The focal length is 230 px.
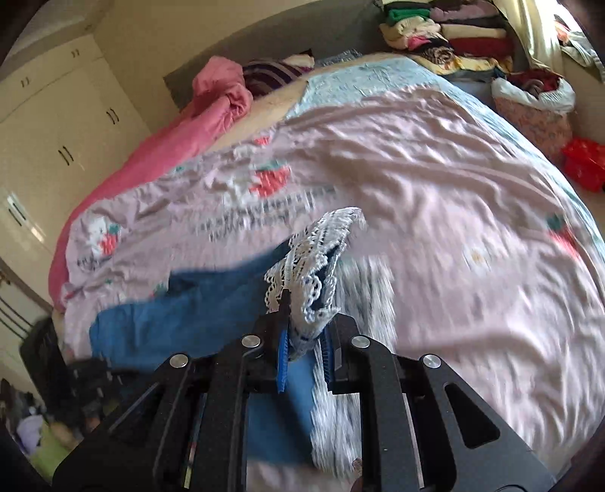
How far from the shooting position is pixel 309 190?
362mm

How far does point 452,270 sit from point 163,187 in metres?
0.74

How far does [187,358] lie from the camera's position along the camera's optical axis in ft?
0.22

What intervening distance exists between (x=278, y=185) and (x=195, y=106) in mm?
1126

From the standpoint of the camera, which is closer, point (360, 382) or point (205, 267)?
point (360, 382)

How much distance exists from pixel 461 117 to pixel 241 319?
0.52 meters

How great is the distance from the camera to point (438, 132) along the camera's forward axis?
1.067 ft

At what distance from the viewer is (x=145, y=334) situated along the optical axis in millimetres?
272

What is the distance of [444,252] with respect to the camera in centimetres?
19.6

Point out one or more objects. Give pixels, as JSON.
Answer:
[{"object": "bunched lace hem", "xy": [318, 257]}]

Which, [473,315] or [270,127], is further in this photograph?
[270,127]

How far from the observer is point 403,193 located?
260 millimetres

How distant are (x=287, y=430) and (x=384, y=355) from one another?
151 mm

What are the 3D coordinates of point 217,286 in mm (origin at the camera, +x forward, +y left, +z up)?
(278, 107, -57)

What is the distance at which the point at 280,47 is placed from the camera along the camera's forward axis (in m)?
1.42

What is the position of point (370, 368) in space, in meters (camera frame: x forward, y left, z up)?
(0.063, -0.022, -0.040)

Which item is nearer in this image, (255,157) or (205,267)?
(205,267)

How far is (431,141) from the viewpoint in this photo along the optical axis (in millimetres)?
316
